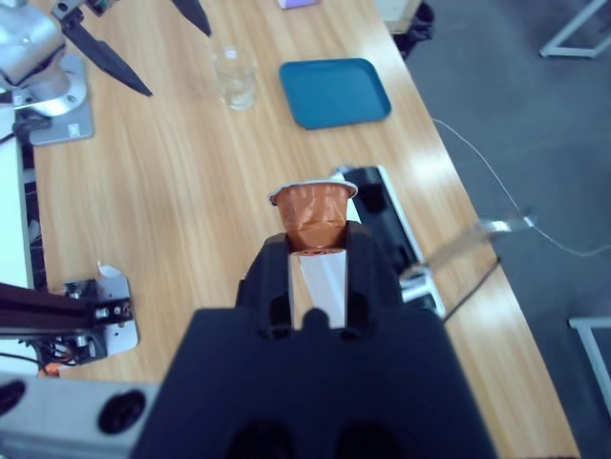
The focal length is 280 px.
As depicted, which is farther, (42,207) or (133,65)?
(133,65)

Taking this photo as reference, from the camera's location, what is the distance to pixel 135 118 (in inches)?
20.40

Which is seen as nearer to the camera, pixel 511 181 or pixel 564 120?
pixel 511 181

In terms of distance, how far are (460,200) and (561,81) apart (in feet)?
8.229

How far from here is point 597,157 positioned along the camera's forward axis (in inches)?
78.43

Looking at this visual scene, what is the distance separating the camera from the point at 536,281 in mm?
1554

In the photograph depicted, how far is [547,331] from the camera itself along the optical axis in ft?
4.868

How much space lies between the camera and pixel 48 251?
1.399 feet

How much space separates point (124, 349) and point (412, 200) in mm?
577

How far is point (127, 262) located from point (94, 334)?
0.113 meters

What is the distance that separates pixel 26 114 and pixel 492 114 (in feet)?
7.402

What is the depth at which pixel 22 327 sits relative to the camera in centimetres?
25.3

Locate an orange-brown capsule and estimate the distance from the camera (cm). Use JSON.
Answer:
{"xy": [314, 213], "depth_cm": 11.3}

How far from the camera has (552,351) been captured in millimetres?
1457

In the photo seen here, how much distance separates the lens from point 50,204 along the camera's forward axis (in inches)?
17.54

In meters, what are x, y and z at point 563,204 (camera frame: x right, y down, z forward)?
(1.585, -0.246, 1.772)

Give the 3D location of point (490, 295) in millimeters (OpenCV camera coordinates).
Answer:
(363, 107, 582)

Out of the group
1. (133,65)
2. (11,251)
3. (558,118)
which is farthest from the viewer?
(558,118)
